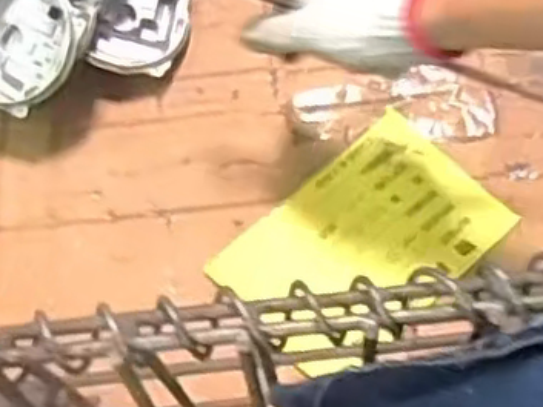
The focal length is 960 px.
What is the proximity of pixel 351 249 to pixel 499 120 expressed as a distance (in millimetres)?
169

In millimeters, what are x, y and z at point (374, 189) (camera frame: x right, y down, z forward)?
(83, -12, 768)

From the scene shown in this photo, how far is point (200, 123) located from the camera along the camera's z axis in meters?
0.812

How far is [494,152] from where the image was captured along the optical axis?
2.560ft

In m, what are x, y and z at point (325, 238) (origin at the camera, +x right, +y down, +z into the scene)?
(0.042, 0.027, 0.754)

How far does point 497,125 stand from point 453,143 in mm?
41

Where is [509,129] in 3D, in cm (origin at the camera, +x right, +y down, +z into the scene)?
(19.7, -6.2, 78.8)

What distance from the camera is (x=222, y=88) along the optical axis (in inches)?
32.41

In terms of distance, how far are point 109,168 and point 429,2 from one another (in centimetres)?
33.4

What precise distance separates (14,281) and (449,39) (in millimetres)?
393

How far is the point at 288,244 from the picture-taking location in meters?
0.751

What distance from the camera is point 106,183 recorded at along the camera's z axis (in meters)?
0.798

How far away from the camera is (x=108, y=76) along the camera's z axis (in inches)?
32.34

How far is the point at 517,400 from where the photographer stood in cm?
35.8

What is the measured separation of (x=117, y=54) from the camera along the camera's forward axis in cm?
80.6

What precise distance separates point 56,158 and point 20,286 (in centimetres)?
11.5

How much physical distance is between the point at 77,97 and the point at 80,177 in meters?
0.074

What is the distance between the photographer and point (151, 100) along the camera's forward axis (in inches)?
32.31
